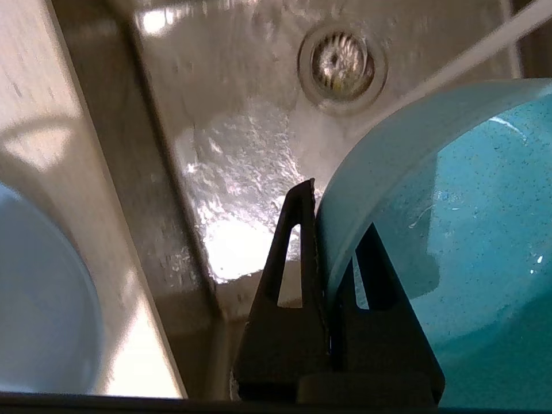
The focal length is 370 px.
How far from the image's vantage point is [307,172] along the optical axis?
0.474 meters

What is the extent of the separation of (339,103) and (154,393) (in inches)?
14.75

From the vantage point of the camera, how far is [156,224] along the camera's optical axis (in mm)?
319

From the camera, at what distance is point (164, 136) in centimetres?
44.6

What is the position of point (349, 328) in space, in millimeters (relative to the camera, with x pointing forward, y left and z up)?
(78, -16, -26)

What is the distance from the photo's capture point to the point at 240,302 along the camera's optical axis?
472 mm

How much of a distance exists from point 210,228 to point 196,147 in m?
0.099

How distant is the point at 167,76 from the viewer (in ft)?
1.445

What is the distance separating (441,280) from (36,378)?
238mm

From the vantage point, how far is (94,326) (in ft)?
0.715

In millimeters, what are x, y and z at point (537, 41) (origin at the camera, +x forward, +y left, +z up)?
(454, -324, 205)

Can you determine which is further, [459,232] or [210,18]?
[210,18]

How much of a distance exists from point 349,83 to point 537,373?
0.407 metres

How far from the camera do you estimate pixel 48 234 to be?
21.5cm

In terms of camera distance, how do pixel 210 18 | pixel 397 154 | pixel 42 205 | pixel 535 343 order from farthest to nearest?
pixel 210 18, pixel 42 205, pixel 535 343, pixel 397 154

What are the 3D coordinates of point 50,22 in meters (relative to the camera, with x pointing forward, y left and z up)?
(0.221, 0.131, 0.108)

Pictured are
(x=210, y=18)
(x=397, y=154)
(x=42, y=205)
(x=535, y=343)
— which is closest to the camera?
(x=397, y=154)

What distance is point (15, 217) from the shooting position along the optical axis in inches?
8.31

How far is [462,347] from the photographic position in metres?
0.139

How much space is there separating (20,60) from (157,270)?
160mm

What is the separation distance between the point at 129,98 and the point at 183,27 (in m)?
0.137

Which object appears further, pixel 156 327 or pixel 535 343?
pixel 156 327

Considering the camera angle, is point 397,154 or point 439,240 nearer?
point 397,154
